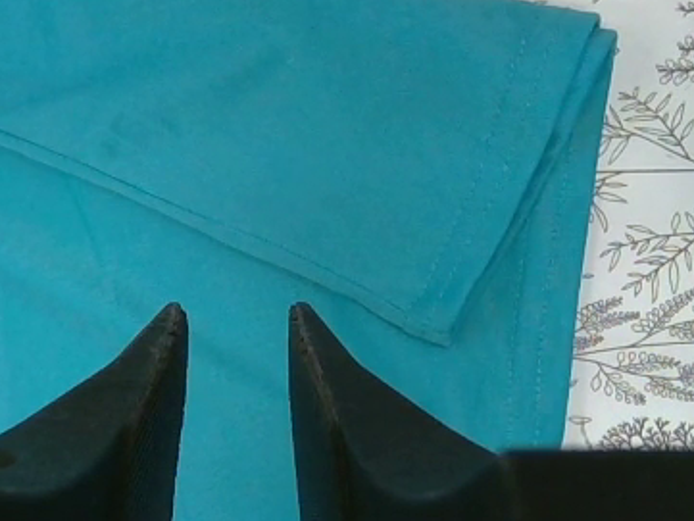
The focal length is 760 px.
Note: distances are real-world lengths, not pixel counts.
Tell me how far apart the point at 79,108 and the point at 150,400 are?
0.200 metres

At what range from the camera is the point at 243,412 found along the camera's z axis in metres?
0.270

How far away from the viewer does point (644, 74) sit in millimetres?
243

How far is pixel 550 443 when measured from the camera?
25.3 centimetres

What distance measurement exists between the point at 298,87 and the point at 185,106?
0.134ft

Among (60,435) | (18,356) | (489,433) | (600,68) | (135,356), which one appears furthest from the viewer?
(18,356)

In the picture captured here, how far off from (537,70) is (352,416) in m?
0.171

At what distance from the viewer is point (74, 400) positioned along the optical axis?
9.2 centimetres

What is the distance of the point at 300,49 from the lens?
25.3cm

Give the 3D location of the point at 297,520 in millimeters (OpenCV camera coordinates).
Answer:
(-18, 91, 269)

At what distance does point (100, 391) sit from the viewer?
9.5 cm

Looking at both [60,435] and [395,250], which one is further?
[395,250]

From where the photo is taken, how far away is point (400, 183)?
0.253m

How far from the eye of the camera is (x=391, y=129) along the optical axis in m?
0.252

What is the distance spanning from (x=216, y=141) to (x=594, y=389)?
149mm

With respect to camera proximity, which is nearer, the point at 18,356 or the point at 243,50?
the point at 243,50

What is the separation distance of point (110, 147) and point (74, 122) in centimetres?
1.7

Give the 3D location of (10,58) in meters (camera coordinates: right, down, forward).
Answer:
(-0.126, -0.076, 0.266)

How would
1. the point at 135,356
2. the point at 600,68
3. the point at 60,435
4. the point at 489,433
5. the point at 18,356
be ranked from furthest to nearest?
the point at 18,356 > the point at 489,433 > the point at 600,68 > the point at 135,356 > the point at 60,435

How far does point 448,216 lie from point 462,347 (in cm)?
4.3

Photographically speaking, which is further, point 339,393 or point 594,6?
point 594,6

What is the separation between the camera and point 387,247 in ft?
0.839

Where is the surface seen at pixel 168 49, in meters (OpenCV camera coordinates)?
(-0.063, -0.075, 0.259)
